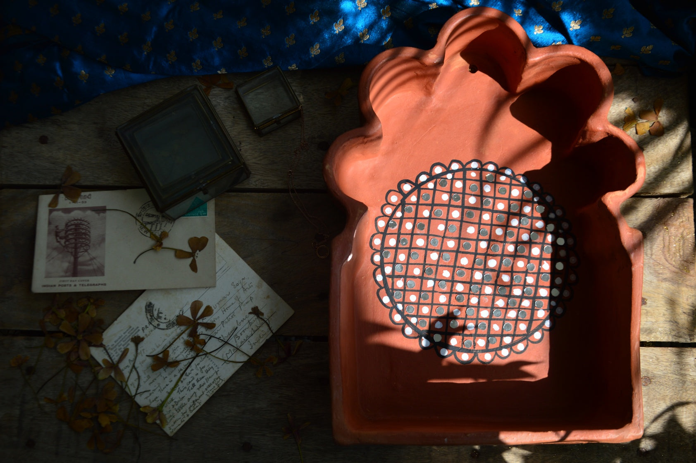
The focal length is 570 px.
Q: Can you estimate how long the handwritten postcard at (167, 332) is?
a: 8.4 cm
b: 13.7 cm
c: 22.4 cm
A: b
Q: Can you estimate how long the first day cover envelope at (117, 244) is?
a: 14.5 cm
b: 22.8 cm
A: a
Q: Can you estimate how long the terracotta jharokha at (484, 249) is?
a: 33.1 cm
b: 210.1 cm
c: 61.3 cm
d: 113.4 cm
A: a
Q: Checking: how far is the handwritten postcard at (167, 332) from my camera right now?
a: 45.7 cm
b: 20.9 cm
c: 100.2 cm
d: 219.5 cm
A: a
